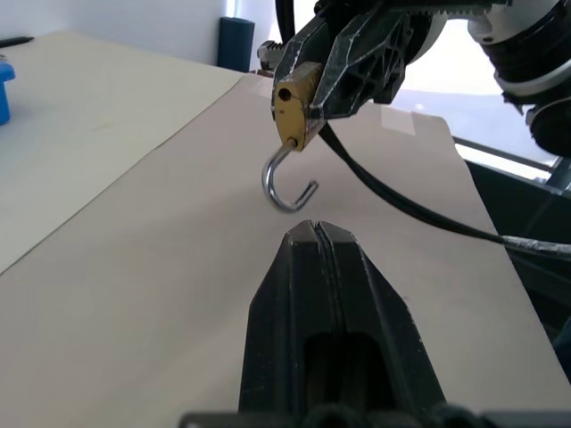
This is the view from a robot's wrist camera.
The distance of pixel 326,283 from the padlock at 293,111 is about 6.3 cm.
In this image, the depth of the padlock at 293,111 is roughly 11.0 cm.
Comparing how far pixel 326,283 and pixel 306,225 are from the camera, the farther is pixel 306,225.
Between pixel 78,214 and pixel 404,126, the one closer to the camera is pixel 78,214.
